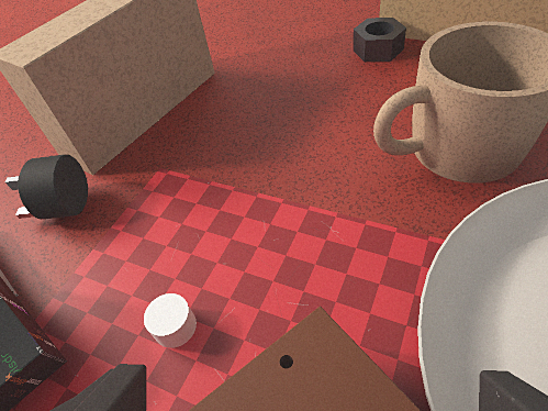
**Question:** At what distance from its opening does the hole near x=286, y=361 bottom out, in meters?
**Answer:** roughly 0.01 metres

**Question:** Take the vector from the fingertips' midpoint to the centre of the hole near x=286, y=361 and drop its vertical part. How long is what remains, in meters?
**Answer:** roughly 0.03 metres

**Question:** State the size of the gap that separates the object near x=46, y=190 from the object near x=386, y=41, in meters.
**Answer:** roughly 0.25 metres

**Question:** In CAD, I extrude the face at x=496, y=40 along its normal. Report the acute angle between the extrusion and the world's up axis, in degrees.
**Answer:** roughly 90 deg

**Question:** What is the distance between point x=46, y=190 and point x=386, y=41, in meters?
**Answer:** roughly 0.28 metres

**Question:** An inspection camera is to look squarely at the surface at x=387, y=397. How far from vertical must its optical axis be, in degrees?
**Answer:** roughly 0 deg

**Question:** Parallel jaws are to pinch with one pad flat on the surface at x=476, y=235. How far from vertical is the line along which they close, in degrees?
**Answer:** roughly 40 deg

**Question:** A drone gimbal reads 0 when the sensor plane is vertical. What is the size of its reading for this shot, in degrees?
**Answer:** roughly 49 deg

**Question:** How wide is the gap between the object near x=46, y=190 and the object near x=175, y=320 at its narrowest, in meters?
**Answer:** roughly 0.10 metres

